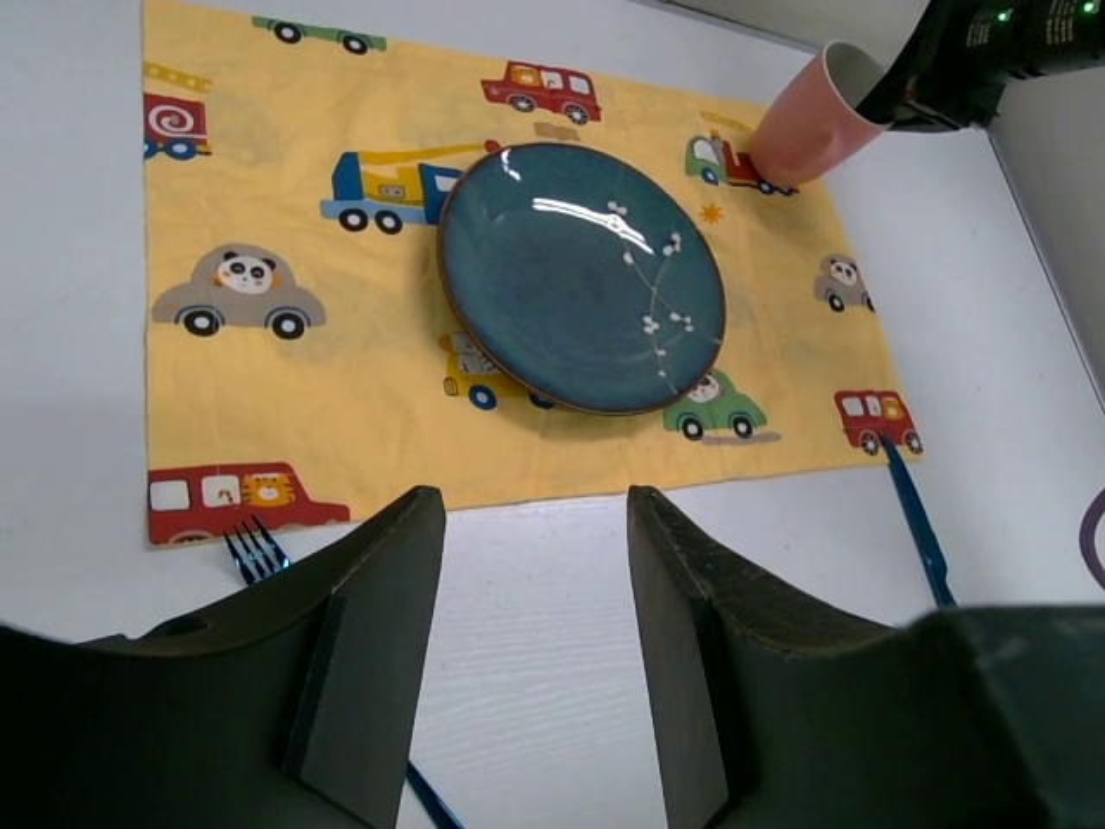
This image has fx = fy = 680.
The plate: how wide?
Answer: I'd estimate 21.1 centimetres.
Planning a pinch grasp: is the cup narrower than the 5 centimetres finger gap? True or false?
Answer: False.
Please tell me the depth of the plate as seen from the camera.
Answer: Roughly 48.0 centimetres from the viewpoint.
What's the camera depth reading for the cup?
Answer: Maybe 53.8 centimetres.
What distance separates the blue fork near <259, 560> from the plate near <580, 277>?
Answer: 27.8 centimetres
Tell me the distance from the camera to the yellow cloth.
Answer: Somewhere near 39.2 centimetres.
